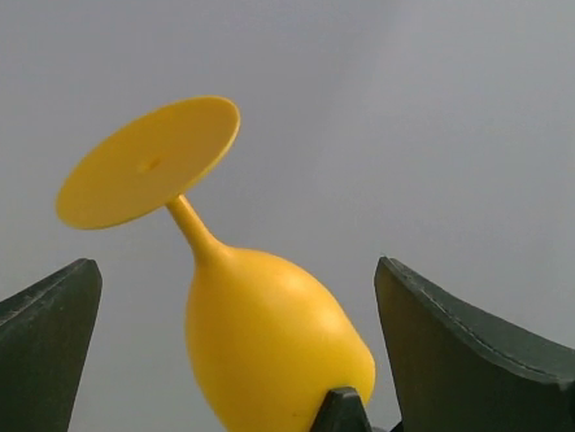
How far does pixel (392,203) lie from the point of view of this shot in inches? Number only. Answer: 25.7
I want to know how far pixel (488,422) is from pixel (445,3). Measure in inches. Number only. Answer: 25.0
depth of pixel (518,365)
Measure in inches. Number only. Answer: 3.0
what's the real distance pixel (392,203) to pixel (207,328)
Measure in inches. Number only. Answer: 18.6
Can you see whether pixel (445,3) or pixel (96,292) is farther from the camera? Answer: pixel (445,3)
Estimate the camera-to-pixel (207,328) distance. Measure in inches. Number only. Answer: 8.5
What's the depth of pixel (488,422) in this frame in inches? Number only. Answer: 3.1
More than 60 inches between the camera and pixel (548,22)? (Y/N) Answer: N
